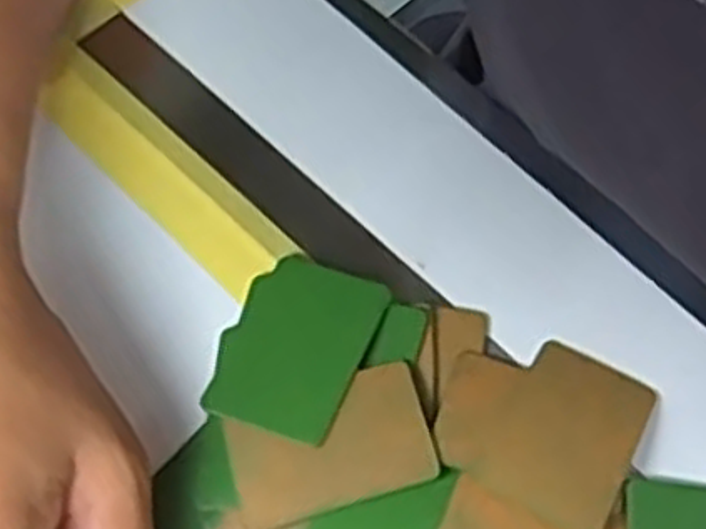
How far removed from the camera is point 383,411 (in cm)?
28.0

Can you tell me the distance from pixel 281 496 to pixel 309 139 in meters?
0.117

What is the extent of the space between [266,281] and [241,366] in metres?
0.028

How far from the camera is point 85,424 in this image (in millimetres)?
240

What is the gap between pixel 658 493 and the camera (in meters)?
0.274

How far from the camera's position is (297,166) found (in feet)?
1.080

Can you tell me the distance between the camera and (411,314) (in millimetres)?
296

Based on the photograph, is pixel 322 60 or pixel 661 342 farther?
pixel 322 60

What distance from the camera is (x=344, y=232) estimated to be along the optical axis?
313 millimetres

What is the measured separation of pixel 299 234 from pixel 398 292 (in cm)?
3.7

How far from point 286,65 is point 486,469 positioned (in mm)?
150

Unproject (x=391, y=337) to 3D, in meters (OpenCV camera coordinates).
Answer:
(0.011, 0.020, 0.292)

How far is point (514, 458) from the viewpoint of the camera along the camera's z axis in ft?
0.900

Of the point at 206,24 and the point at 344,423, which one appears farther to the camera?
the point at 206,24

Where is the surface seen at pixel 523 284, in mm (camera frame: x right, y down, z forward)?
(50, 6, 305)

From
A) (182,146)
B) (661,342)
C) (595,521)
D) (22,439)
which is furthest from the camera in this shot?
(182,146)

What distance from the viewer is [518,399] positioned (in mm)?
285

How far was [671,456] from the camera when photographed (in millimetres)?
283

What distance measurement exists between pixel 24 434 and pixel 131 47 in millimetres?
164

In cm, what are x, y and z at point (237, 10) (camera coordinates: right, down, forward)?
(-3.9, -8.5, 35.5)

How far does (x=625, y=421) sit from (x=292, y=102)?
0.145 metres

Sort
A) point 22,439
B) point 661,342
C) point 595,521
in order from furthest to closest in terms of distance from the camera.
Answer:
point 661,342, point 595,521, point 22,439

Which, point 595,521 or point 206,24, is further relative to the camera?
point 206,24
